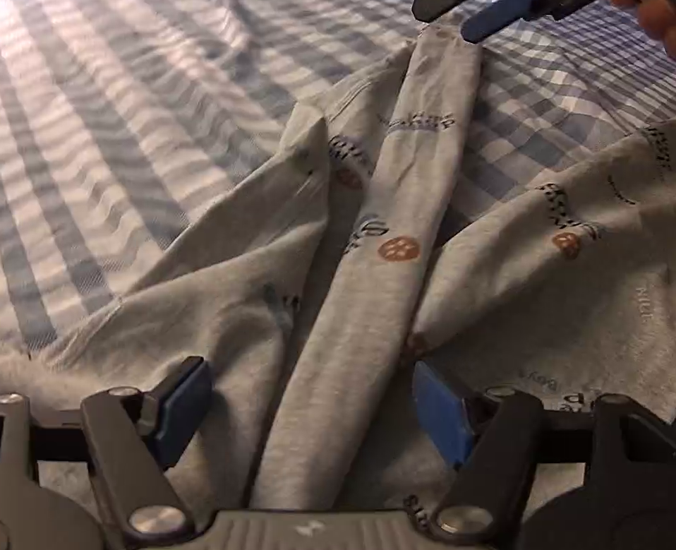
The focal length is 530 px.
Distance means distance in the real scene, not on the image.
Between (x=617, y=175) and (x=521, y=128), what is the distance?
9.0 centimetres

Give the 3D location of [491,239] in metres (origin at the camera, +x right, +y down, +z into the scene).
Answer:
(0.065, -0.014, 0.215)

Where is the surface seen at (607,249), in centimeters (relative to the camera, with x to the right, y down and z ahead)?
(13.2, -1.1, 23.2)

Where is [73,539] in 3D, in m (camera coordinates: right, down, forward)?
(-0.032, 0.033, 0.052)

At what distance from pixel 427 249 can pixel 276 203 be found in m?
0.066

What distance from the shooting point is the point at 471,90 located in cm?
35.0

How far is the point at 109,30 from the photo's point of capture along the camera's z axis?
1.336ft

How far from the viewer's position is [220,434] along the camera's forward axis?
0.153 meters

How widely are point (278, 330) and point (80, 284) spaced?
10.1 centimetres

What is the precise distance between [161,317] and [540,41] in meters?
0.457

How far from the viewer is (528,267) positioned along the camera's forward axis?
0.697 ft

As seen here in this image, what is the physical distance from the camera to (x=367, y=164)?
10.96 inches

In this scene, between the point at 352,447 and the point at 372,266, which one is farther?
the point at 372,266

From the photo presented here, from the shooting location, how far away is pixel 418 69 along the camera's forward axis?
0.362 meters

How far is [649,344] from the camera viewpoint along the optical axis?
0.202 metres

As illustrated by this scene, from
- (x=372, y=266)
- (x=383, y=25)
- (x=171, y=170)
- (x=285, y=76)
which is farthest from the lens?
(x=383, y=25)

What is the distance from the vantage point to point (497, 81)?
0.395 meters

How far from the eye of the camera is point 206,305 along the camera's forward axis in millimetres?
180

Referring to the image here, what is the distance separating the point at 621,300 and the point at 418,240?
0.104m

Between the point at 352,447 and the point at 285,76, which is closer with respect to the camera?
the point at 352,447

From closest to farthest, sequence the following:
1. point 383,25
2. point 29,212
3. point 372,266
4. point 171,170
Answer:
point 372,266
point 29,212
point 171,170
point 383,25

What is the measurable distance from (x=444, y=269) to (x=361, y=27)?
1.098ft

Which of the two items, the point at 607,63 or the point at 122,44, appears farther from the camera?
the point at 607,63
